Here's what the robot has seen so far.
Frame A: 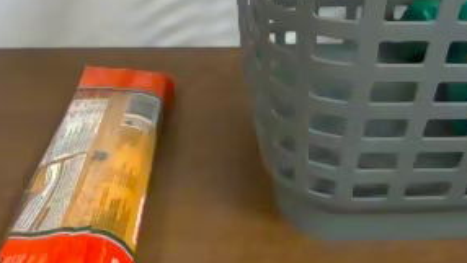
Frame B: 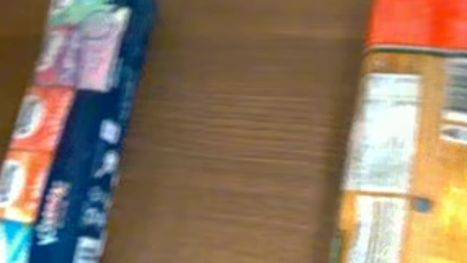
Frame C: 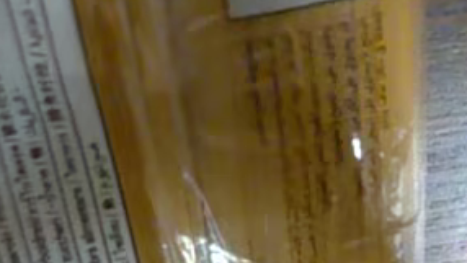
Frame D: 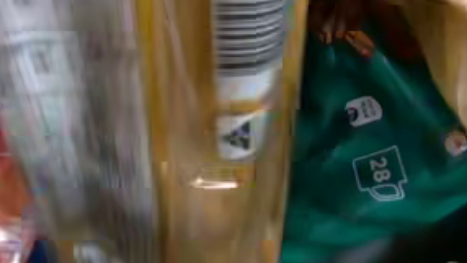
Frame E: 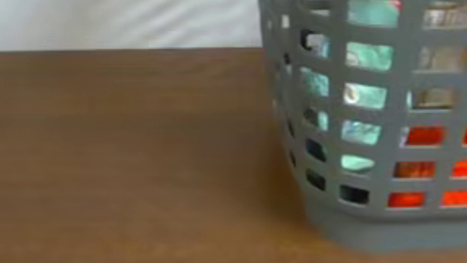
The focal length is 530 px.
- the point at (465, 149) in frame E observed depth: 0.28 meters
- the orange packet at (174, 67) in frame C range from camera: 0.05 meters
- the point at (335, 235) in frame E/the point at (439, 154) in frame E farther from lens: The point at (335, 235) in frame E
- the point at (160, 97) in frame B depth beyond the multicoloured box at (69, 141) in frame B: 0.06 meters
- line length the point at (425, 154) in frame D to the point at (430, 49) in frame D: 0.03 meters
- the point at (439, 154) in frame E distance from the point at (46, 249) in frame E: 0.25 meters
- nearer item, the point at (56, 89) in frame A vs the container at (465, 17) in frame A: The container at (465, 17) in frame A
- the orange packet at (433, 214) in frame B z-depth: 0.32 meters
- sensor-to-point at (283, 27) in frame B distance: 0.44 meters
